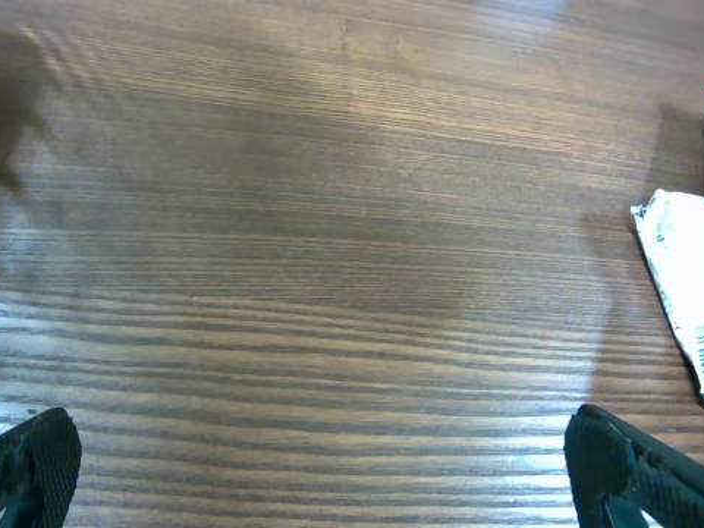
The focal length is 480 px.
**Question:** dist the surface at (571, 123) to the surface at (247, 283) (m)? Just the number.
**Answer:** 0.260

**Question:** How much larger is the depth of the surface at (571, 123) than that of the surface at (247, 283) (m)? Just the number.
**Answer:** 0.126

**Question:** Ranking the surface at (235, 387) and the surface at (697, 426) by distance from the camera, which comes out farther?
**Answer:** surface at (697, 426)

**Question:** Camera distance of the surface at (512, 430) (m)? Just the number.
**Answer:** 0.213

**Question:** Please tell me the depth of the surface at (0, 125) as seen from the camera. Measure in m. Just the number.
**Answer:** 0.219

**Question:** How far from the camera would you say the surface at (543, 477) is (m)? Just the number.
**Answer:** 0.206

